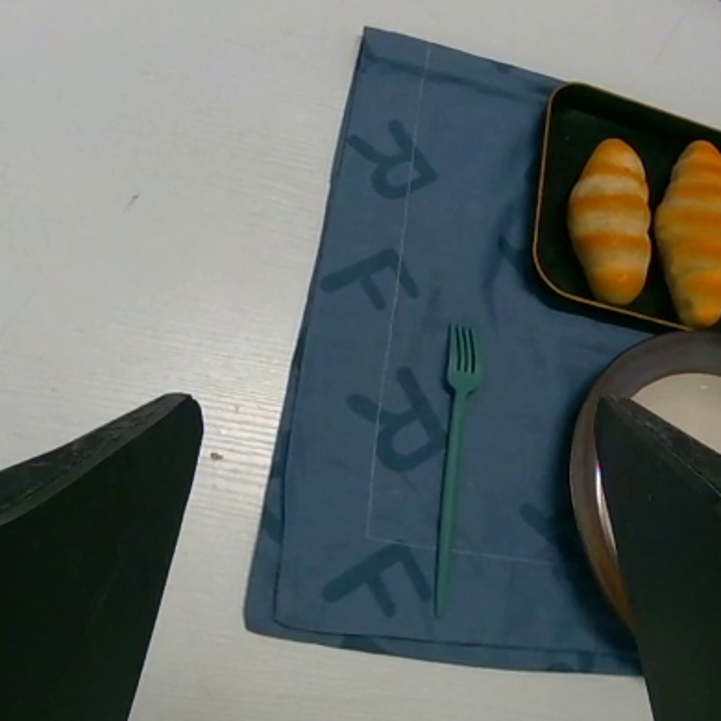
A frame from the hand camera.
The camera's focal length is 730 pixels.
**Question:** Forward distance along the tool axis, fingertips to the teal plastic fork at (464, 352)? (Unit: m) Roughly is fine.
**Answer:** 0.20 m

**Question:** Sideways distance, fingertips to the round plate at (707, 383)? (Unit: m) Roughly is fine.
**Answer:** right by 0.20 m

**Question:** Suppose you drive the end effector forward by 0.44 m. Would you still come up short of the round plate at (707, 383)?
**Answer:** no

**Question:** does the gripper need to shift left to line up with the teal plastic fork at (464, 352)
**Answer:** no

